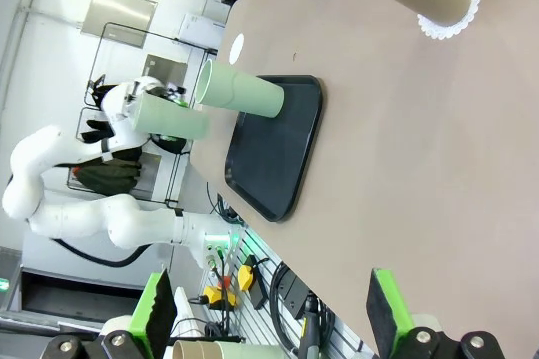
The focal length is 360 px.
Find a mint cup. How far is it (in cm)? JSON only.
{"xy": [227, 88], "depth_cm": 63.4}
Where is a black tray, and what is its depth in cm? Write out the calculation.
Location: (270, 148)
Edges: (252, 206), (291, 76)
Size in pixels = sqrt((291 - 252)^2 + (206 - 76)^2) = 136 px
Physical size: about 26.4 cm
Depth = focal length * physical size / size in pixels = 360 * 26.4 / 136 = 69.9 cm
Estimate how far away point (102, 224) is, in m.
1.012
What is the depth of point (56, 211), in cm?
96.6
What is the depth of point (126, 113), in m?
0.883
